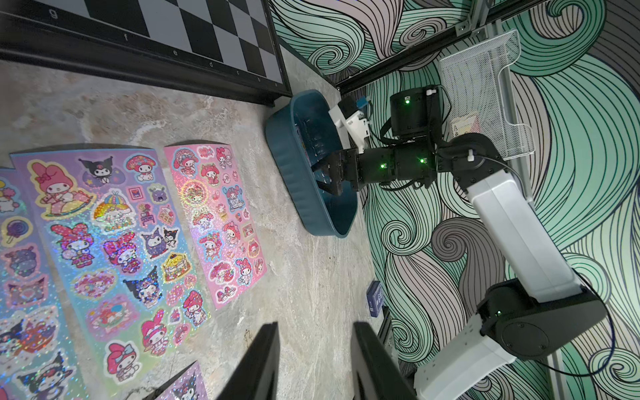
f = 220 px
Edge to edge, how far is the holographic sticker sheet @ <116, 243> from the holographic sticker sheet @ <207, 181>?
14 mm

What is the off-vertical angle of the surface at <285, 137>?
6 degrees

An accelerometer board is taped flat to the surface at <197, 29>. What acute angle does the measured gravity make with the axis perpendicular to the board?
3 degrees

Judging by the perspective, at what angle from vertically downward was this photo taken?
62 degrees

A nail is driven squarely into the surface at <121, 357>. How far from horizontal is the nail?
87 degrees

